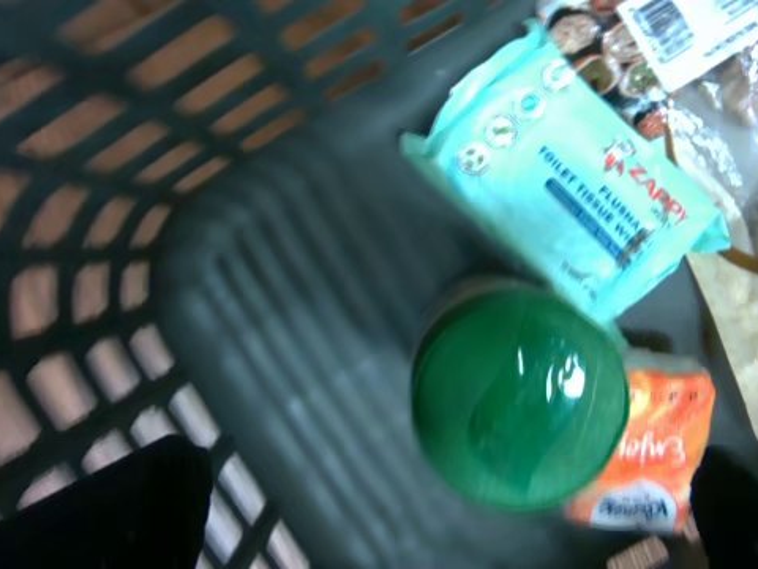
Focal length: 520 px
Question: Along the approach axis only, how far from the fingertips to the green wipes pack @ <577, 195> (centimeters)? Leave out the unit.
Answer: 13.2

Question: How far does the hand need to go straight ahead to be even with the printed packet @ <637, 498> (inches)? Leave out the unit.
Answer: 3.2

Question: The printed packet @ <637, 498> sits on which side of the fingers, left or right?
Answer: right

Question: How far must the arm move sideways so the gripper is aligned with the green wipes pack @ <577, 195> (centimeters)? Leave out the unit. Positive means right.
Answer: 5.3

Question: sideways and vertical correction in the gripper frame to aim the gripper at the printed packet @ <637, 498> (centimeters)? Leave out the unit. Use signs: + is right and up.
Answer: [7.9, -9.9]

